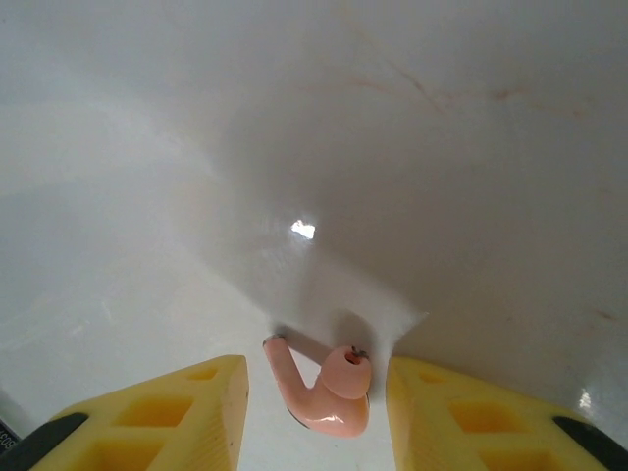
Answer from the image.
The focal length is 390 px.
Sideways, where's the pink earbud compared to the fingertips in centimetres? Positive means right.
0.3
